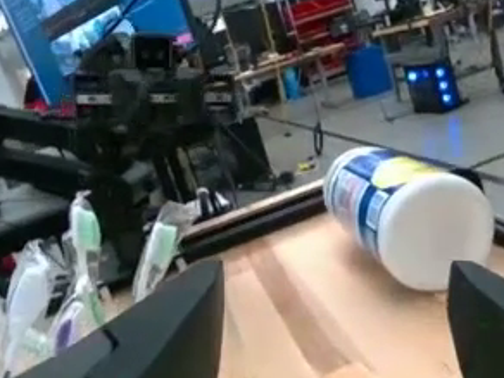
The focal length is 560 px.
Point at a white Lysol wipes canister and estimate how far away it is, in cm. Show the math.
Location: (415, 213)
Opposite edges: (371, 252), (447, 172)
Size in the image = √((447 − 371)² + (252 − 172)²) = 110 px
Actual size ≈ 9.8 cm
Depth = focal length × actual size ÷ size in the image = 560 × 9.8 ÷ 110 = 49.9 cm
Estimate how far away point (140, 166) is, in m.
0.751
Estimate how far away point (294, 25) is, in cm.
580.3
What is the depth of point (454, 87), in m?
5.183
